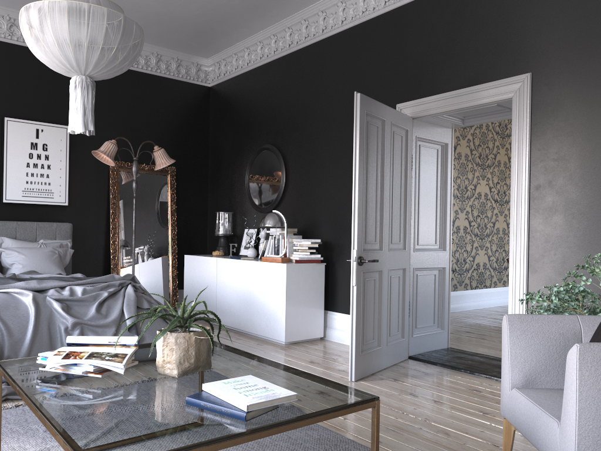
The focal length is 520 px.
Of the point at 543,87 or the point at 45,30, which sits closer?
the point at 45,30

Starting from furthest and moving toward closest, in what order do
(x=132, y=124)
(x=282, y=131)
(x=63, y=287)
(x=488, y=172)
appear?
(x=488, y=172) > (x=132, y=124) > (x=282, y=131) > (x=63, y=287)

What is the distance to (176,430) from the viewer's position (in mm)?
1648

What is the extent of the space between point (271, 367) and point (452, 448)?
4.14ft

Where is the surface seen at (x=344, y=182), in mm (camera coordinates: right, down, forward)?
(491, -602, 5847)

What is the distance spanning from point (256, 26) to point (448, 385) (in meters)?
5.04

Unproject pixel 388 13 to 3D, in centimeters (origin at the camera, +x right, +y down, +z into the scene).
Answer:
(91, -230, 537)

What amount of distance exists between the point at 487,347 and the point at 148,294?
3667 mm

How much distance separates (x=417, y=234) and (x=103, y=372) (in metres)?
3.76

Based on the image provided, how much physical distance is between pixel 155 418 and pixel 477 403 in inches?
108

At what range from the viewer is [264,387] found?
1940mm

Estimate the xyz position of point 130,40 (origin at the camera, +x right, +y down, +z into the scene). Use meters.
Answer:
(-1.13, -1.29, 3.44)

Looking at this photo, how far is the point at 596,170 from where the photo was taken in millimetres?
3787

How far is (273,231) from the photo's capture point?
247 inches

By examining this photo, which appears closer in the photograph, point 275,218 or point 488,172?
point 275,218

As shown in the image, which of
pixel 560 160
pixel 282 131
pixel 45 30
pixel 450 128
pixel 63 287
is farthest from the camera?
pixel 282 131

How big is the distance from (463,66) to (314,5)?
2278 mm

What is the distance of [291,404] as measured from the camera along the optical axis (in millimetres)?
1922

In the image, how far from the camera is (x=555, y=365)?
103 inches

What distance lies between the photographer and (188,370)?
226cm

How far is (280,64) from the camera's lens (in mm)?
6811

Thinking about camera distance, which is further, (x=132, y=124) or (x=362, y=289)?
(x=132, y=124)

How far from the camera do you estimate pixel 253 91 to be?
23.9ft
